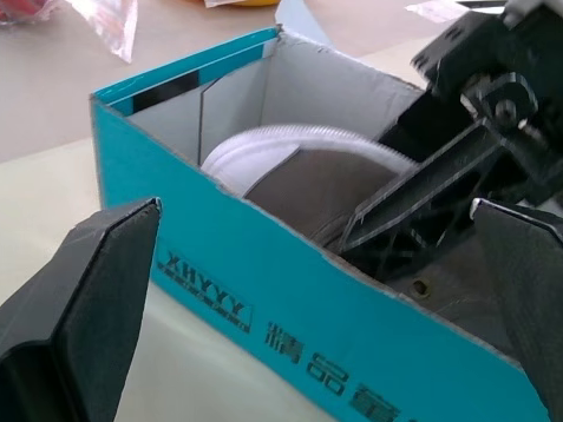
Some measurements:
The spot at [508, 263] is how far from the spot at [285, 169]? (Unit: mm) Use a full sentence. Going straight from the spot at [285, 169] to the spot at [508, 263] covers 105 millimeters.
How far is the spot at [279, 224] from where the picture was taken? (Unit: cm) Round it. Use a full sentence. The range from the camera to the spot at [279, 224] is 14 centimeters.
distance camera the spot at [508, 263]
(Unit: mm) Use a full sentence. In camera coordinates, the spot at [508, 263] has a depth of 91 millimeters.
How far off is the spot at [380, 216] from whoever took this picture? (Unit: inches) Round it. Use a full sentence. Looking through the camera, the spot at [380, 216] is about 6 inches away.
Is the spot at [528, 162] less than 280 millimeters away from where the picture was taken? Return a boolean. True
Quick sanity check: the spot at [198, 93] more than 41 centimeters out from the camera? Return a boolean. False
